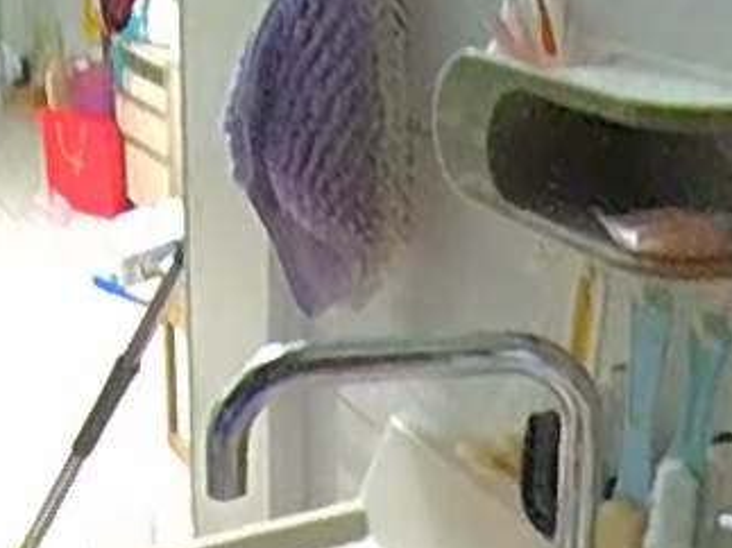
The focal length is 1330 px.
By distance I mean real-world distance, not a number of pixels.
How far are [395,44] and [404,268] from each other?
0.648 feet

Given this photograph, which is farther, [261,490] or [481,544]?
[261,490]

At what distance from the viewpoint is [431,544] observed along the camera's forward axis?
1.139 metres

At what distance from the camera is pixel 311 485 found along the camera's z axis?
136.7 centimetres

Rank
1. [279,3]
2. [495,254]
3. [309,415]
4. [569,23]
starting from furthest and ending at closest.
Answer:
[309,415] > [495,254] > [279,3] > [569,23]

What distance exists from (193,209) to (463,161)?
2.475 ft

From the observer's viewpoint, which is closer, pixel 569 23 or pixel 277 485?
pixel 569 23

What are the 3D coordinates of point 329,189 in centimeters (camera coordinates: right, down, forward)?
(-2.9, -6.9, 107.2)

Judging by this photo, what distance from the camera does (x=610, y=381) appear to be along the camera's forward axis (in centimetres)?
86.7

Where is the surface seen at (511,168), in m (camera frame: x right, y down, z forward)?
(0.090, -0.066, 0.823)

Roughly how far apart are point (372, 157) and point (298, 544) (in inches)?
13.10

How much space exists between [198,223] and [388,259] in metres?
0.480

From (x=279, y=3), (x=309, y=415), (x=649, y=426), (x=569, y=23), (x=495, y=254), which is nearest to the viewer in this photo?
(x=649, y=426)

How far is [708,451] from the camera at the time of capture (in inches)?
30.47

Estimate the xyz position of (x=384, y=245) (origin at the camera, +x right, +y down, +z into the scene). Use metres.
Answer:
(0.015, -0.024, 1.116)

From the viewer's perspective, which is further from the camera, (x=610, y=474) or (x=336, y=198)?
(x=336, y=198)

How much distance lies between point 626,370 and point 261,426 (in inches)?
22.60

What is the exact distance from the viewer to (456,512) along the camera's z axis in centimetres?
113.1

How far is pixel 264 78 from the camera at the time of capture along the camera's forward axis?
1.038 metres

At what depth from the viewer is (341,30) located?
1.051 metres

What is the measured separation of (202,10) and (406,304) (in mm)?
465

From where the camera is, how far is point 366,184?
1079mm

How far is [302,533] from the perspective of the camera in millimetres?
1131
